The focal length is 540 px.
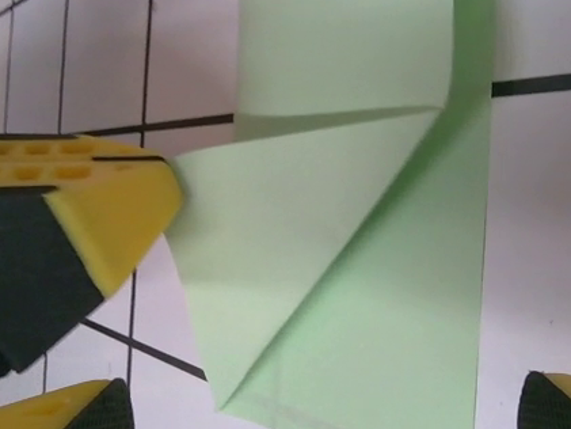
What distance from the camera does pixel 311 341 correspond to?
0.172m

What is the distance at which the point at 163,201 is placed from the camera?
0.165 m

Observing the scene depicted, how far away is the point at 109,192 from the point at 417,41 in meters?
0.094

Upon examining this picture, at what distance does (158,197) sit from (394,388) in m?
0.088

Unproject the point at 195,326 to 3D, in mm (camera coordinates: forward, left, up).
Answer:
(200, 33, -41)

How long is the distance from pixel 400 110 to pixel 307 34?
0.158ft

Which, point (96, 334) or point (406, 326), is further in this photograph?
point (96, 334)

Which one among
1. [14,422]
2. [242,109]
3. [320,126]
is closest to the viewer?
[14,422]

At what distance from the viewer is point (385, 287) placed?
5.97 inches

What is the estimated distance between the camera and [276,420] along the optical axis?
182 mm

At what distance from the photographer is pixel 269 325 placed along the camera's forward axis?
181 millimetres

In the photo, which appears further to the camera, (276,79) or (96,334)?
(96,334)

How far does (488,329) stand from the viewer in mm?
129

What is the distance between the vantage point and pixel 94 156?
164 millimetres

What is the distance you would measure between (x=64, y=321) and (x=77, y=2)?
0.227 metres

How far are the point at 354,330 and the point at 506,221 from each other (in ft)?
0.186

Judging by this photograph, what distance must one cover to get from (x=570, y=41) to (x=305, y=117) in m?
0.083

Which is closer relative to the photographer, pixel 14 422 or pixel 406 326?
pixel 14 422

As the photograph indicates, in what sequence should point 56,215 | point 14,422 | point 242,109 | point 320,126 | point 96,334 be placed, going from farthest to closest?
point 96,334, point 242,109, point 320,126, point 56,215, point 14,422

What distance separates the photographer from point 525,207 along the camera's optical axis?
123 mm

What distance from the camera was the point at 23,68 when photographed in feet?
1.220

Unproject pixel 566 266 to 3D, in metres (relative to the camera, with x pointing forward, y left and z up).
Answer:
(0.116, -0.063, -0.012)

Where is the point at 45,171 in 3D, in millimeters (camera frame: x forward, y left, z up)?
(152, 67, 12)
